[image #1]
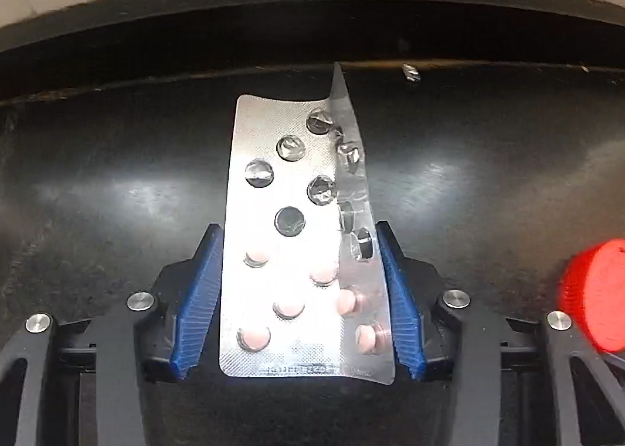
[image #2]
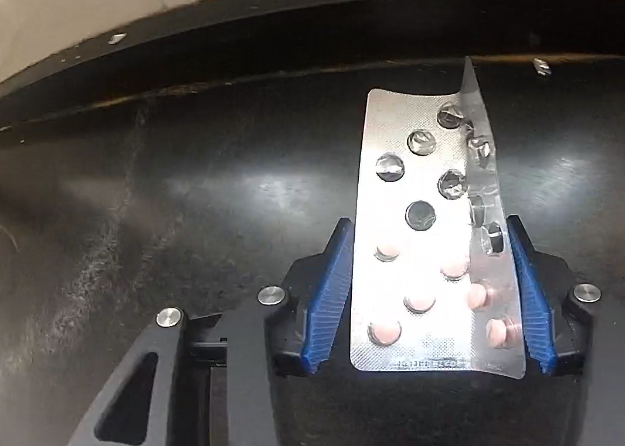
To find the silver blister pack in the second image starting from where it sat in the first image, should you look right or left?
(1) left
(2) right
2
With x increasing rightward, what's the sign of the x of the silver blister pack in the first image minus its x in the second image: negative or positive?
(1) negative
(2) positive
1
